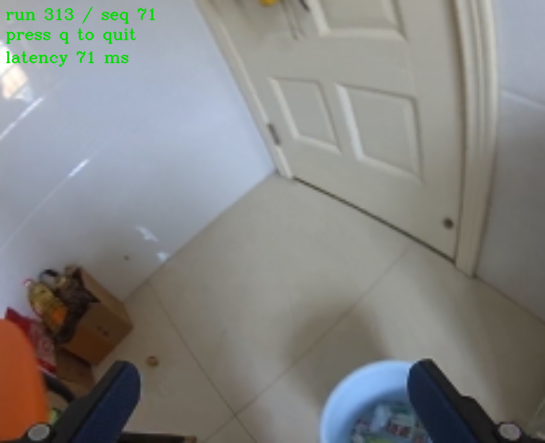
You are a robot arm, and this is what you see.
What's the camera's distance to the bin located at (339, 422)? 22.4 in
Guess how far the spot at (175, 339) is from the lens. 41.7 in
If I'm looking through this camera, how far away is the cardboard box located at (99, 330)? 41.1 in
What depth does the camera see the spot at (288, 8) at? 28.9 in
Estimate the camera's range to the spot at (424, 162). 30.4 in
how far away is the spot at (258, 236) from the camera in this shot 50.5 in
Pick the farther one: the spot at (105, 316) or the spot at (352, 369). The spot at (105, 316)
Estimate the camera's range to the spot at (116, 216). 46.0 in
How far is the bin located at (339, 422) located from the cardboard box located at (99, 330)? 36.8 in
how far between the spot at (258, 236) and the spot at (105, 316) 26.4 in
